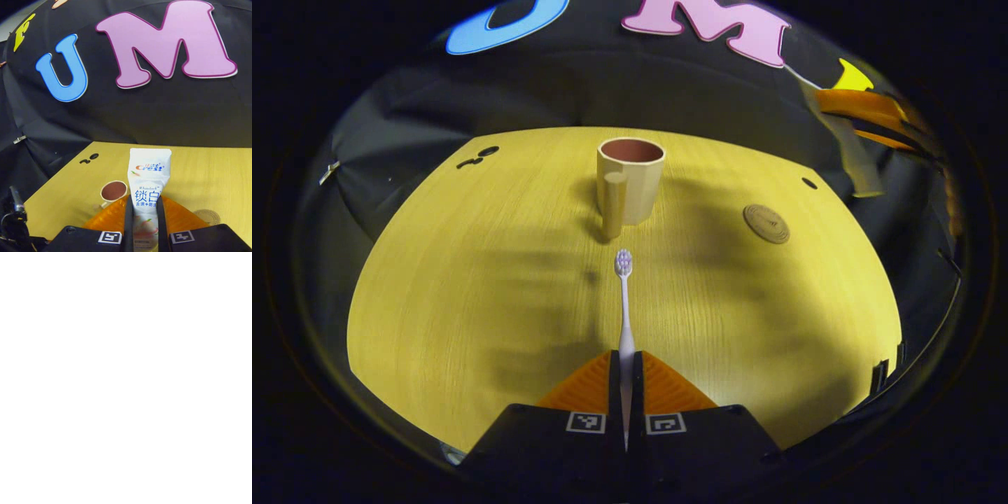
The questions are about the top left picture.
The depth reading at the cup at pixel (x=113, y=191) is 13.0 inches.
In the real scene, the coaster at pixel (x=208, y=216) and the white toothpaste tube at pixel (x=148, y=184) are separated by 11.0 inches, point to point.
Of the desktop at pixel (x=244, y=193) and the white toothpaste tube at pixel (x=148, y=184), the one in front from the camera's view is the white toothpaste tube.
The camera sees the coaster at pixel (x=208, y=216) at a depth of 8.7 inches.
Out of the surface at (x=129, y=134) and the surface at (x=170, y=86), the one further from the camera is the surface at (x=129, y=134).
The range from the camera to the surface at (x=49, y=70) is 19.5 inches.
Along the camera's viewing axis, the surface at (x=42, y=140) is 32.2 inches out.
